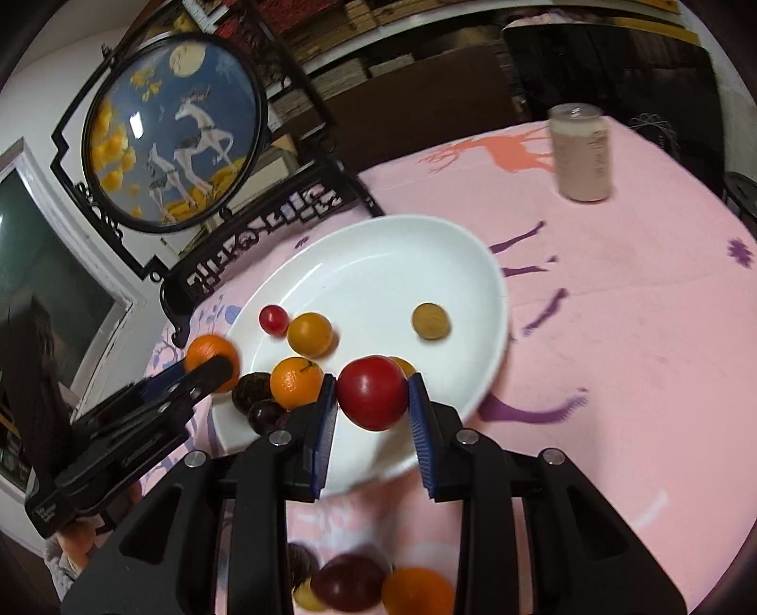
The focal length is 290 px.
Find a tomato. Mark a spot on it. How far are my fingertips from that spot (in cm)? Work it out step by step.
Where the fingertips would meet: pixel (377, 389), depth: about 12.9 cm
Tomato: pixel (372, 391), depth: about 11.1 cm
Forward = object depth - fingertip depth = 11.1 - 12.9 = -1.8 cm
Right of the fingertips: about -0.2 cm
Down from the fingertips: about -0.4 cm
Total distance = sqrt(forward^2 + right^2 + down^2) = sqrt((-1.8)^2 + (-0.2)^2 + (-0.4)^2) = 1.9 cm
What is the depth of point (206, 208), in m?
0.355
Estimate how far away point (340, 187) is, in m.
0.391
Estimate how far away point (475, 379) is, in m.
0.147
